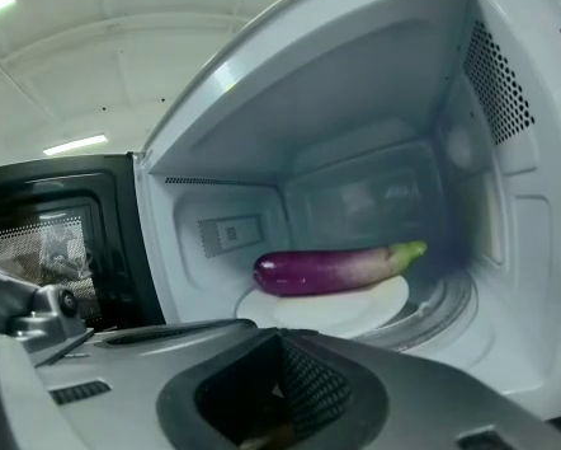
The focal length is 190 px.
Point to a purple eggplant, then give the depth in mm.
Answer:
(334, 268), 167 mm

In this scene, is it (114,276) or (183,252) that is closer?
(114,276)

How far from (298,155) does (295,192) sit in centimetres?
9.6

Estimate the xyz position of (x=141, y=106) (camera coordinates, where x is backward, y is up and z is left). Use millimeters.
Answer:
(-2571, 2055, 2359)

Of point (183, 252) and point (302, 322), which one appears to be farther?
point (183, 252)

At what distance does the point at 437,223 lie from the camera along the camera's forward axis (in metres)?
0.241

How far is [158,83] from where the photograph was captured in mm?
2290

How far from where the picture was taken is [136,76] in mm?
2008

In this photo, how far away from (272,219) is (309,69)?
0.286 meters

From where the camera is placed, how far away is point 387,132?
22.9 cm

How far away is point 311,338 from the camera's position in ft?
0.295

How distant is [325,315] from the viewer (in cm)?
14.1

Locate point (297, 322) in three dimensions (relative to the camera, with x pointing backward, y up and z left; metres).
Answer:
(-0.143, -0.078, -0.014)

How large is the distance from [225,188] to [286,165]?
10.5 cm

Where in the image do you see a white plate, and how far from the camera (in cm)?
(342, 305), 14.5 cm

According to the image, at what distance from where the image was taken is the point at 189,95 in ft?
0.394

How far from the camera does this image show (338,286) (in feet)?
0.542

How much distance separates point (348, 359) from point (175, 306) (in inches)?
7.19

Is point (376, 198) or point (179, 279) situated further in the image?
point (376, 198)
